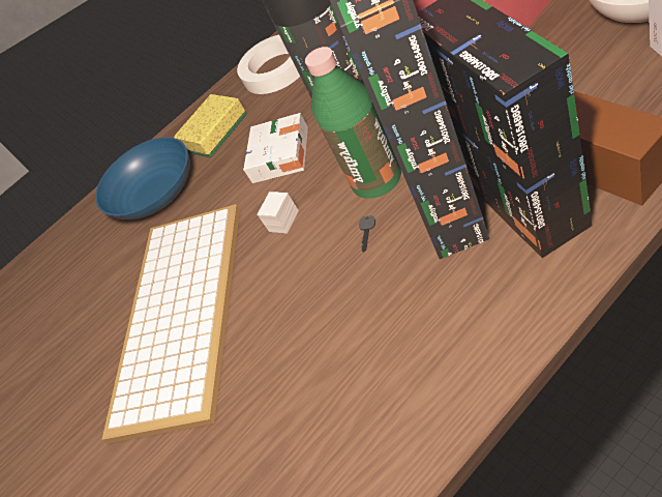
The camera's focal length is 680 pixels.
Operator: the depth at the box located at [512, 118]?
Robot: approximately 53.7 centimeters
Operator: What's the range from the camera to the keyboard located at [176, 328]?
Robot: approximately 77.8 centimeters
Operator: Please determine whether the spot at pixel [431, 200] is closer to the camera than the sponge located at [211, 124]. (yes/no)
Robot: yes
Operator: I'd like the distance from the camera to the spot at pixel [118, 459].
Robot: approximately 71.7 centimeters
